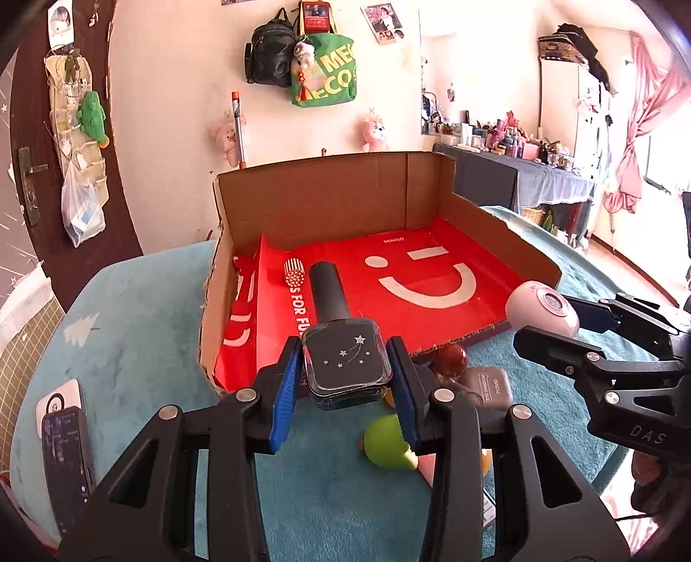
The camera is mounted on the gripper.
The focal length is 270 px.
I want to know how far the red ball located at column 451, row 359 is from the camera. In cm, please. 17.6 cm
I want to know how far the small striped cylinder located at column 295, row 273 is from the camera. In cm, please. 31.9 cm
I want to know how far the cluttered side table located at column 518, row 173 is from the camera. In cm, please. 94.5 cm
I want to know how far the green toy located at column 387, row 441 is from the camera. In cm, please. 14.5 cm
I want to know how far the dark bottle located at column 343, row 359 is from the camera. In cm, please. 10.1 cm
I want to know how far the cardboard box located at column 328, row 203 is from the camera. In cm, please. 38.5 cm
